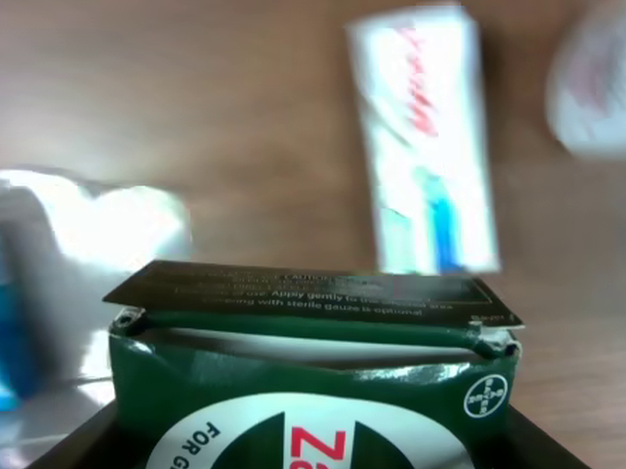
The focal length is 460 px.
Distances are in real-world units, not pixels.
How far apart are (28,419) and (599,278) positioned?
0.370 metres

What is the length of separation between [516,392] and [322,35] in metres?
0.224

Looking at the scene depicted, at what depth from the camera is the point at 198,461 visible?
7.1cm

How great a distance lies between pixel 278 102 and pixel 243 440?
212 millimetres

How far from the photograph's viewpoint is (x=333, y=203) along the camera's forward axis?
0.256m

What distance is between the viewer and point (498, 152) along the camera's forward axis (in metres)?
0.236

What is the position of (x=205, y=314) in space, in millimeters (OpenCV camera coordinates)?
(-16, 12, 68)

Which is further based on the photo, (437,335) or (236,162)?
(236,162)

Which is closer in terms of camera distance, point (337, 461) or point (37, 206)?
point (337, 461)

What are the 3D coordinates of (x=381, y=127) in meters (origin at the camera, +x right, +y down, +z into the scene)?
(0.033, -0.051, 0.220)

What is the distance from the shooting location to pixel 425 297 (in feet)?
0.245

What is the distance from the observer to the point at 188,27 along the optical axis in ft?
0.840

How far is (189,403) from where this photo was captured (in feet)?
0.220

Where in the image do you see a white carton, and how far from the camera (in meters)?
(423,138), 0.216 meters

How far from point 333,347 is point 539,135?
212mm

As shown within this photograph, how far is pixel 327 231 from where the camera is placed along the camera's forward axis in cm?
25.9

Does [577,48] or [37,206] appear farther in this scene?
[37,206]

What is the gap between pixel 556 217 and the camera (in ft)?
0.773

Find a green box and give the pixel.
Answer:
(296, 392)
